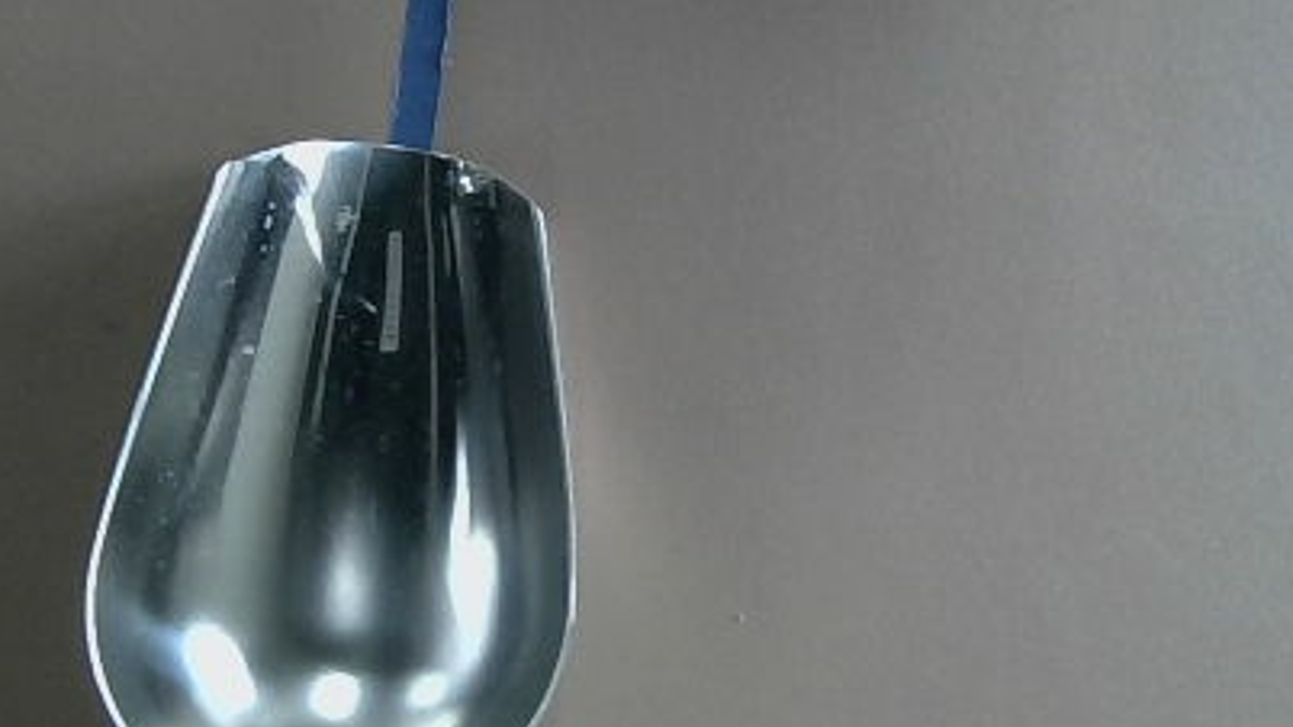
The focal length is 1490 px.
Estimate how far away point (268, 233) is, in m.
0.323
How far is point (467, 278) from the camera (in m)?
0.326
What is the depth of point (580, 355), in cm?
34.4
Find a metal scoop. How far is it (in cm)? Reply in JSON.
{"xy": [329, 558], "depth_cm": 31.5}
